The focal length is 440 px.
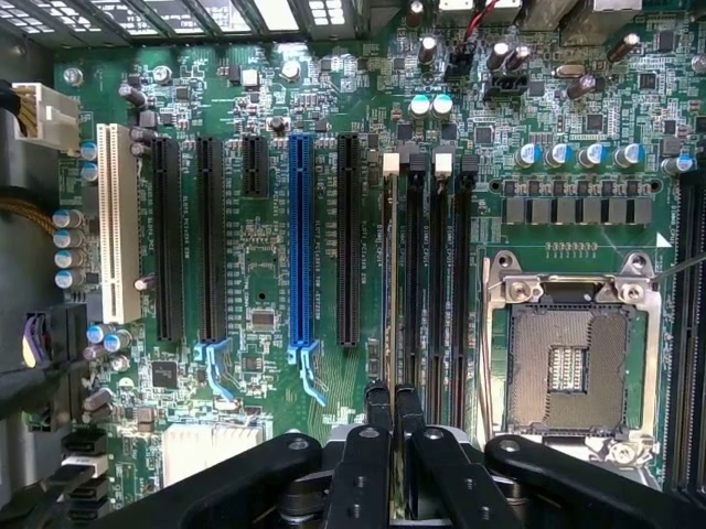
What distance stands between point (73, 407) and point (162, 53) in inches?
6.47

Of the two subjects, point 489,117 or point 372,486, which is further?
point 489,117

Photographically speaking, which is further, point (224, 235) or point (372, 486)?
point (224, 235)

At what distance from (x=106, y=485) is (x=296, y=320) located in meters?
0.126

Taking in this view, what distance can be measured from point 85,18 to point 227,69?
0.056m

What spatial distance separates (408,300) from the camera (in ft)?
0.622

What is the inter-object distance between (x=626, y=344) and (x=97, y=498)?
0.820 ft

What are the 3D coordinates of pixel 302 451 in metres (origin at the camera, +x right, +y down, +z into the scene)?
(-0.011, 0.041, 0.098)

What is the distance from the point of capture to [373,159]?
189 mm

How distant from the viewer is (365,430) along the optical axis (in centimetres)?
11.0

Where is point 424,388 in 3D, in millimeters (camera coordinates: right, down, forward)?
(32, 53, 192)

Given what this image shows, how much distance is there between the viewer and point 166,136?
0.194 meters

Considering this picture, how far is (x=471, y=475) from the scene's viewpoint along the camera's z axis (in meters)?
0.087

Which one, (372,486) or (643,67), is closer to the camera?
(372,486)

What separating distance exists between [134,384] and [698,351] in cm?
25.3

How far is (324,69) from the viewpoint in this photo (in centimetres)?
18.8

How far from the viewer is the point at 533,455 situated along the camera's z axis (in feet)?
0.318

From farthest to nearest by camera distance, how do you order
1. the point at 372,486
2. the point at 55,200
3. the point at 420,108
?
the point at 55,200 → the point at 420,108 → the point at 372,486

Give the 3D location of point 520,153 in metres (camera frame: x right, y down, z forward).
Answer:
(0.069, -0.048, 0.179)

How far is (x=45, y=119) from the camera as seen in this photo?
0.175 meters

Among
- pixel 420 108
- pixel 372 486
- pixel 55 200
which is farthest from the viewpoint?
pixel 55 200

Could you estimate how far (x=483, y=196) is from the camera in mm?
187

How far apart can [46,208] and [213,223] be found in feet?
0.253
